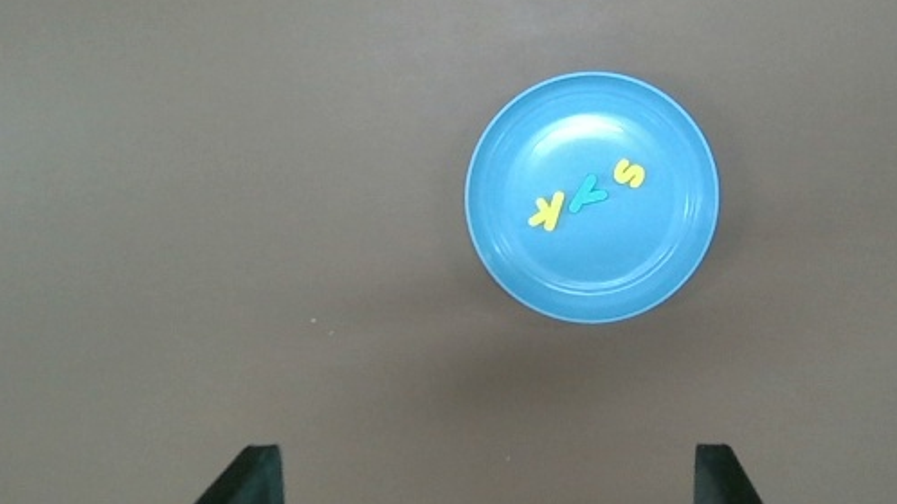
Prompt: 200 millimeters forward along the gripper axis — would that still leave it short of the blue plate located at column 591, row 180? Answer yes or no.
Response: Yes

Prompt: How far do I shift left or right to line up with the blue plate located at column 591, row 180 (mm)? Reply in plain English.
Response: For the blue plate located at column 591, row 180: 55 millimeters right.

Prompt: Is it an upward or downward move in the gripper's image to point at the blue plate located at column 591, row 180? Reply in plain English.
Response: That's a move up.

